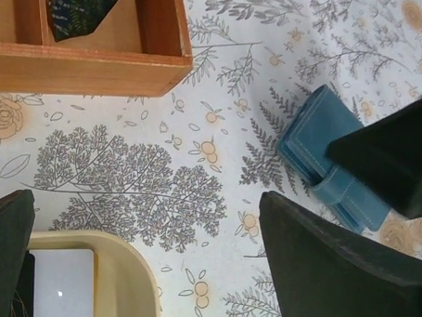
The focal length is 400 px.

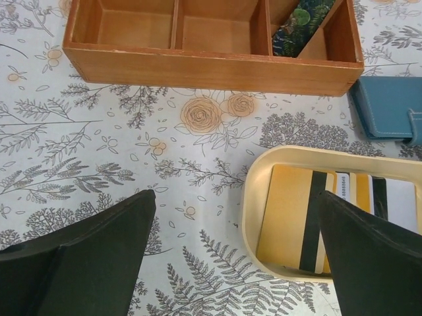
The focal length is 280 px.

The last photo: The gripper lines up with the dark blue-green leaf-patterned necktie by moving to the right.
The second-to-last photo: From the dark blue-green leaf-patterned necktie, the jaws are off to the right as seen in the photo.
